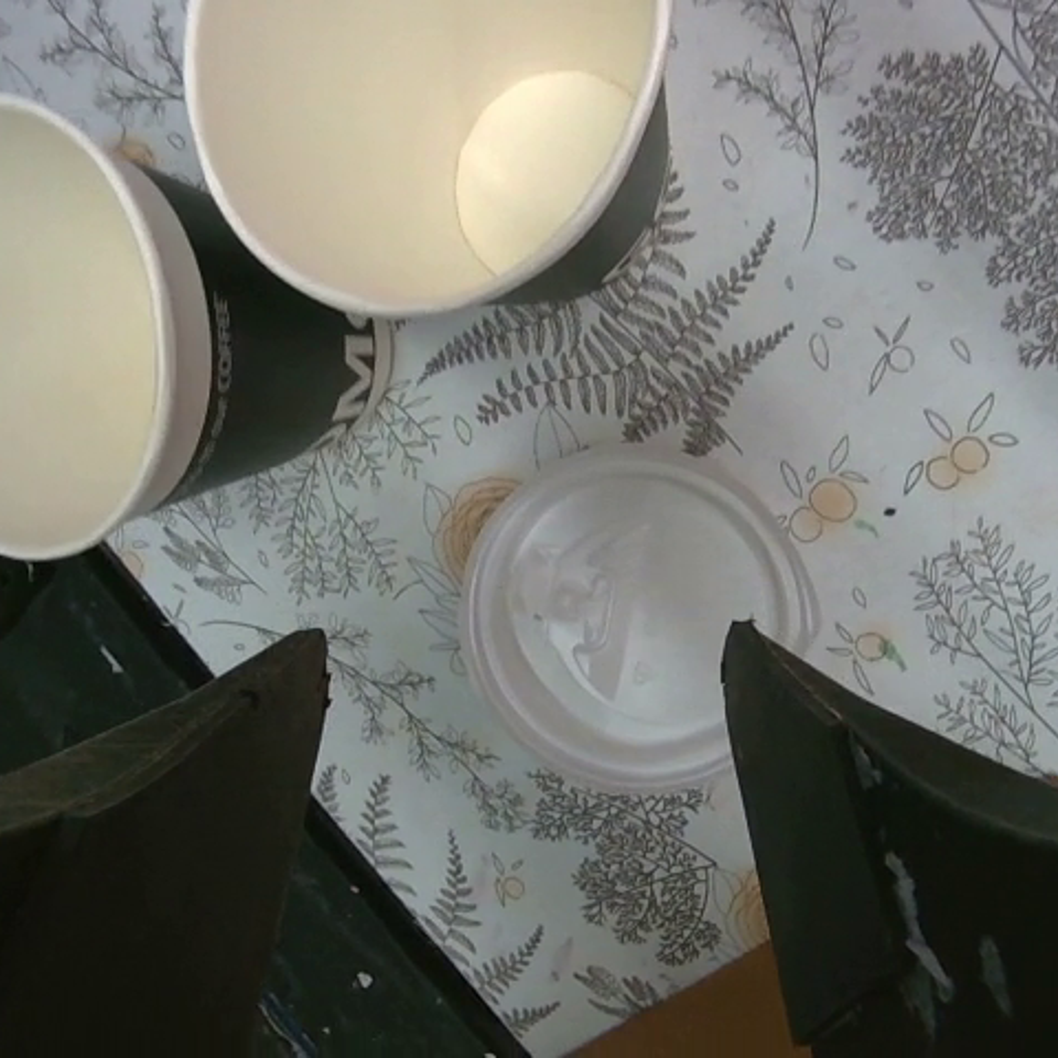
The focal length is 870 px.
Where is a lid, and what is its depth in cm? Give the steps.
Position in the image: (616, 567)
Endpoints: (538, 753), (720, 471)
Size in the image = √((720 - 538)² + (753 - 471)²) = 336 px
True size ≈ 9.1 cm
Distance = focal length × true size / size in the image = 870 × 9.1 / 336 = 23.6 cm
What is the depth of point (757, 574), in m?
0.229
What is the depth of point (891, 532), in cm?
23.8
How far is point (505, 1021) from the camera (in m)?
0.296
